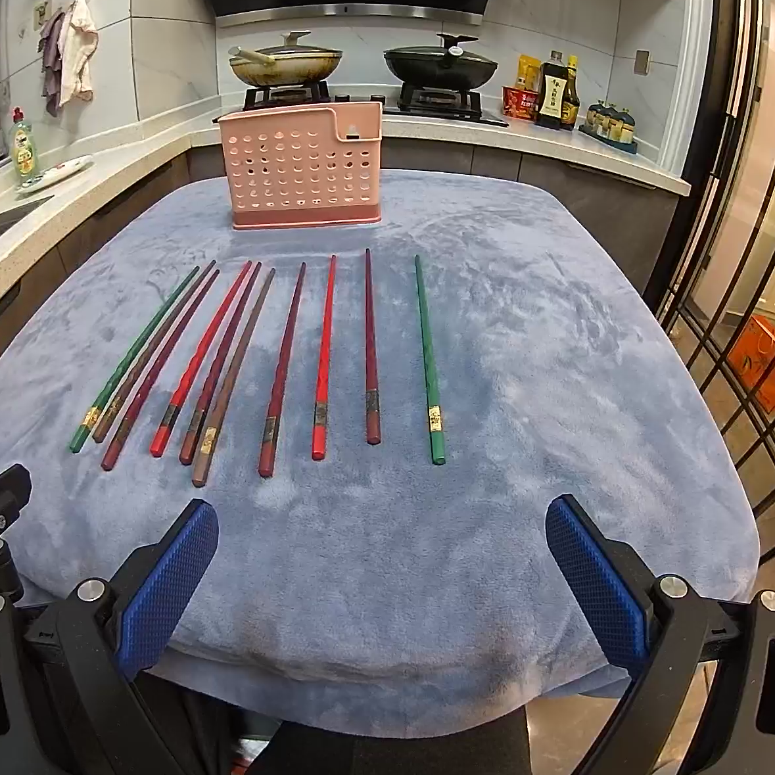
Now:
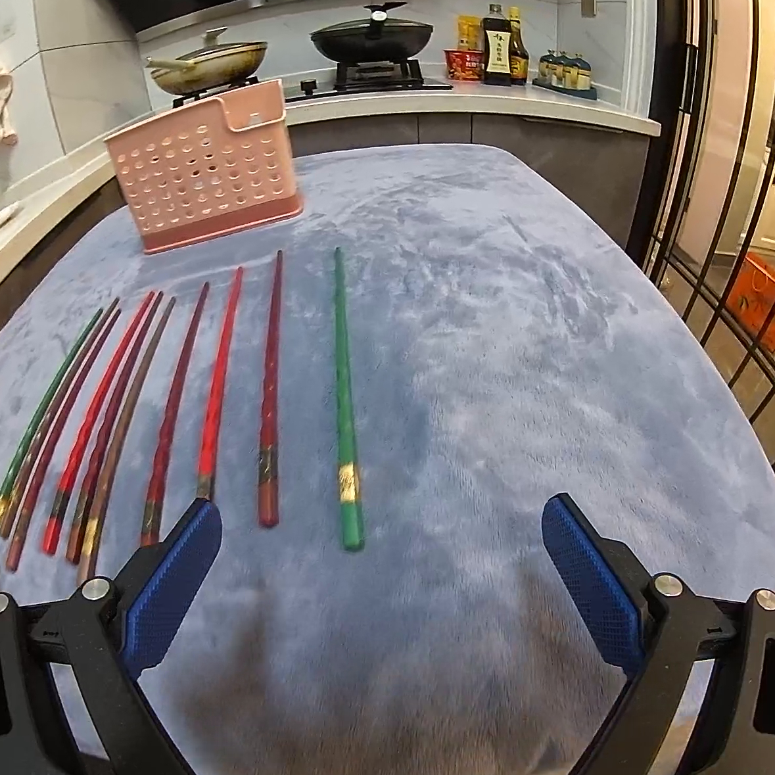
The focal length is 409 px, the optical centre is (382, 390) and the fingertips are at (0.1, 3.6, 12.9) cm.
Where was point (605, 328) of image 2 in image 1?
[616, 348]
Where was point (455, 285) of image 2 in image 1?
[509, 300]
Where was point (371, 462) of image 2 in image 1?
[449, 410]
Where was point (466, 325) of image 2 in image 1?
[517, 329]
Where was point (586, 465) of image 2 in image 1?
[596, 434]
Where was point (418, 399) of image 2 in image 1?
[484, 374]
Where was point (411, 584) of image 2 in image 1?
[478, 490]
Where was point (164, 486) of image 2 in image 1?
[281, 409]
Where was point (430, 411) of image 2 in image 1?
[493, 382]
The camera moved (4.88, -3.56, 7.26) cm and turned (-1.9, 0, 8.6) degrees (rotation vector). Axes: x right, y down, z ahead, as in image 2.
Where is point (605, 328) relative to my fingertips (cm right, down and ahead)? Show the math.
Same point in image 1: (616, 348)
Lens distortion: too large to triangulate
Depth by eye ≈ 23.5 cm
Right of the camera ≈ 14.4 cm
Down from the camera ≈ -4.0 cm
From the fingertips = (right, down, depth) - fingertips = (14.4, -4.0, 23.5) - (0.1, 3.6, 12.9) = (14.3, -7.6, 10.6) cm
Would closing now pinch that exact spot? no
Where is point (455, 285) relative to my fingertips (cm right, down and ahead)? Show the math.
Same point in image 1: (509, 300)
Lens distortion: too large to triangulate
Depth by eye ≈ 27.4 cm
Right of the camera ≈ 5.1 cm
Down from the camera ≈ -7.2 cm
From the fingertips = (right, down, depth) - fingertips = (5.1, -7.2, 27.4) - (0.1, 3.6, 12.9) = (5.0, -10.8, 14.5) cm
Would closing now pinch that exact spot? no
